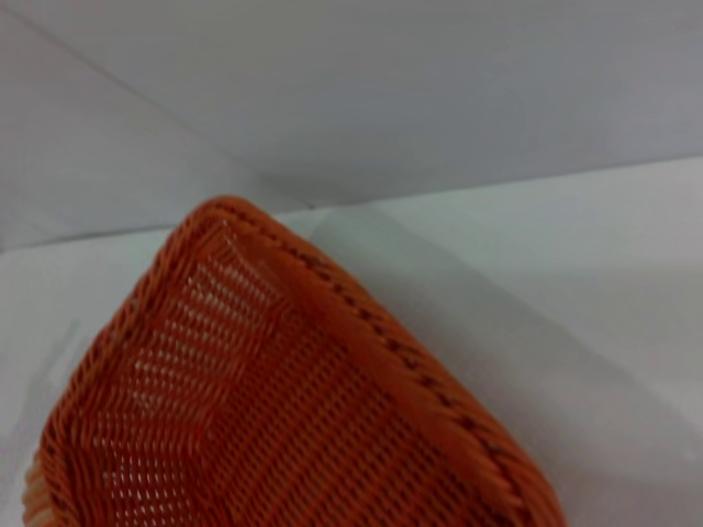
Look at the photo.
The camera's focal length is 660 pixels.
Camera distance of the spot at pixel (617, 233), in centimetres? 31.7 cm
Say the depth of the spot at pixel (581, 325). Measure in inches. 12.2 in
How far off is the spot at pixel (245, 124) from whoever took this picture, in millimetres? 385 mm
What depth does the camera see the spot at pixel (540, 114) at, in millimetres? 309 mm
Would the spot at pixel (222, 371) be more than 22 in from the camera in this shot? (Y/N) N
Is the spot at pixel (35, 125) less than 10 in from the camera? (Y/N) N
